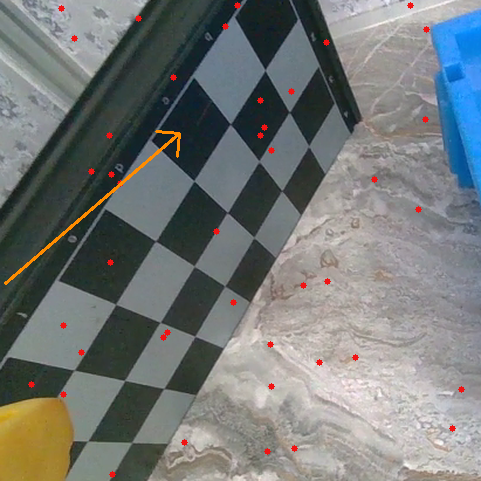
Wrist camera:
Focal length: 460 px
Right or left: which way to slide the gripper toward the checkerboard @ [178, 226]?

Pretty sure it's left.

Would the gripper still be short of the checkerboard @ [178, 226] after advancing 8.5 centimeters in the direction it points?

Yes.

